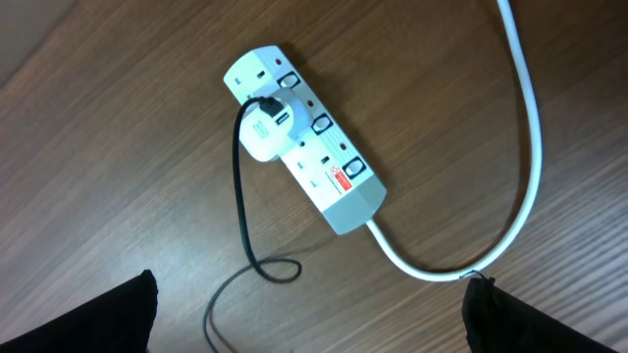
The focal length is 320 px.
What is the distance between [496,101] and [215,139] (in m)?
0.29

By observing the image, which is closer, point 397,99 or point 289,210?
point 397,99

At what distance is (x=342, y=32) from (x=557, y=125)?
0.740 feet

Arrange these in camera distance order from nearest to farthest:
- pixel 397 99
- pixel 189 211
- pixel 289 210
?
pixel 397 99, pixel 289 210, pixel 189 211

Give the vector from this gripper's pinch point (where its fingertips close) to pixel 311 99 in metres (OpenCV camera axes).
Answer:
(0.001, -0.111, 0.224)

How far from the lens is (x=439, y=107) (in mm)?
315

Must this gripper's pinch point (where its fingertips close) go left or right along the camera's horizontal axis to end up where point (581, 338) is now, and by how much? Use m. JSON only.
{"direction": "right", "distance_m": 0.053}

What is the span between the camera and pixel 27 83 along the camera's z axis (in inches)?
15.91

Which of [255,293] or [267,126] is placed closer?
[267,126]

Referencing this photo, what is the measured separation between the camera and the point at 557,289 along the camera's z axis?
302 mm

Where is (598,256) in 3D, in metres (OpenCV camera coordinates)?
(0.268, 0.075, 0.294)

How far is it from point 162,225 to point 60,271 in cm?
16.4

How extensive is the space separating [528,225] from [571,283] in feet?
0.22

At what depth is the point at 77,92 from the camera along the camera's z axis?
39.2 centimetres

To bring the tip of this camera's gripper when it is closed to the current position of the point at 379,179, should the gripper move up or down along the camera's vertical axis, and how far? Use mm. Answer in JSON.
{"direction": "up", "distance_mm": 31}

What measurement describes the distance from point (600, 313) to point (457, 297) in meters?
0.12

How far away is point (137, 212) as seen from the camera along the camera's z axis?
0.38 meters

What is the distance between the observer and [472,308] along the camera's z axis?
0.09m

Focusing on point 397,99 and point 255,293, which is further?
point 255,293

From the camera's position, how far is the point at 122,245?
15.29 inches

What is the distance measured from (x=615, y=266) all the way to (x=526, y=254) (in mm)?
75

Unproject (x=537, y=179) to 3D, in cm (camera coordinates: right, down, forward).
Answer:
(21.3, 0.4, 29.7)

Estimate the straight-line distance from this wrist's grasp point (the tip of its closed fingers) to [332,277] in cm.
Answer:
25.9

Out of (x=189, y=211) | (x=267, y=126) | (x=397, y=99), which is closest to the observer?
(x=267, y=126)

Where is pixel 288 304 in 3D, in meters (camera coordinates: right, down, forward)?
(-0.024, 0.143, 0.352)

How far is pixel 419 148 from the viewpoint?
32.0cm

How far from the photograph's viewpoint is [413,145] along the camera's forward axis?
1.054ft
